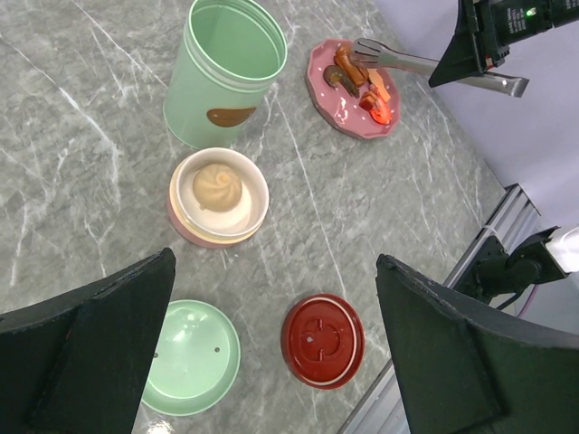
Input: Tell me the distance between the camera and the surface at (517, 300). I need it in millimetres.
Output: The camera is 671 millimeters from the surface at (517, 300).
Input: Can you tell how far the surface at (278, 51) is from the camera, in millimetres?
Output: It's about 383 millimeters away.
Input: The surface at (422, 319) vs the surface at (498, 49): is the first one farther from the camera?
Output: No
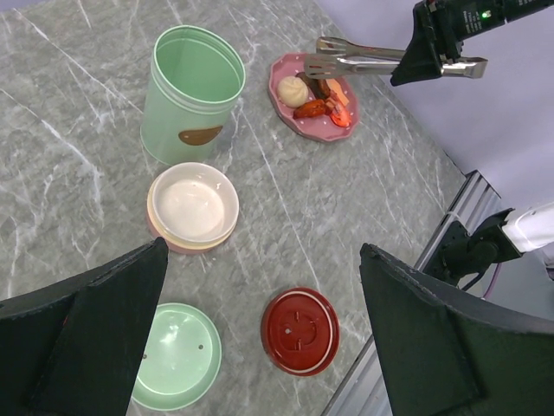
Input: Tell me the distance between the camera and the surface at (389, 40). I need it in millimetres.
Output: The camera is 773 millimeters from the surface at (389, 40).
Input: Can you tell how far the surface at (370, 146) is from the camera, in millimetres?
Output: It's about 685 millimeters away.
Input: The surface at (260, 215) vs the surface at (525, 259): is the first one farther from the camera?
Output: No
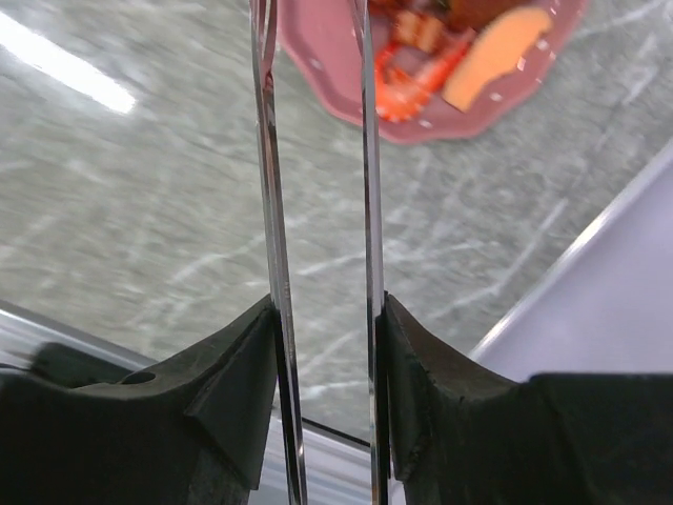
Input: Tell me the distance between the camera and the surface at (135, 165). I need it in millimetres.
Output: The camera is 286 millimeters from the surface at (135, 165).
Input: Can you tell how far the surface at (423, 135) is from the camera, in millimetres?
Output: It's about 281 millimeters away.
Input: The surface at (229, 372) vs the surface at (345, 275): is the first one farther from the camera?
Output: No
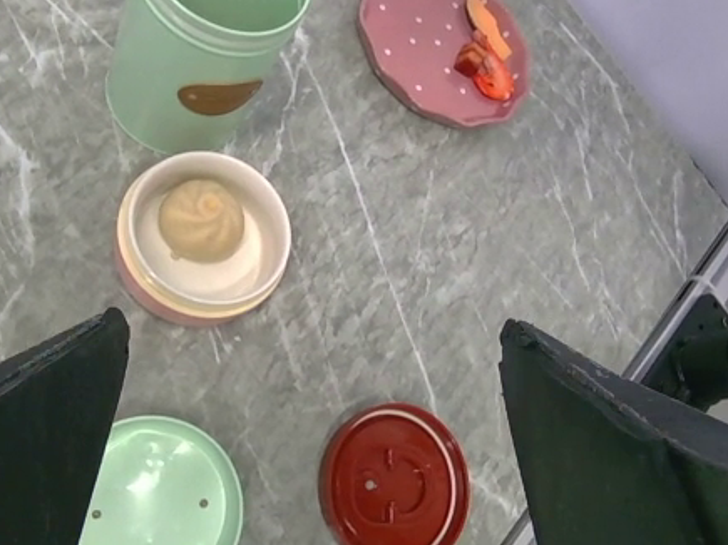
Input: Tell me the distance between the camera and the surface at (365, 241). I need it in millimetres.
Output: The camera is 547 millimeters from the surface at (365, 241).
Input: Can you tell how far the surface at (601, 311) is from the camera, in millimetres?
Output: It's about 649 millimeters away.
Input: The surface at (641, 281) vs the surface at (338, 223): is the first one farther from the camera?
Output: Yes
